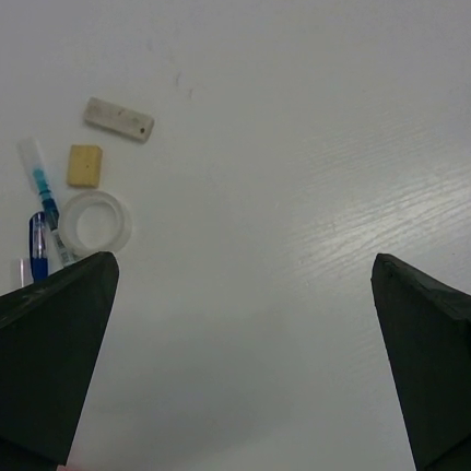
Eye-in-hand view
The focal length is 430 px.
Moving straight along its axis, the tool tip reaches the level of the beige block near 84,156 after 164 millimeters.
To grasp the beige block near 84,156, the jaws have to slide left.
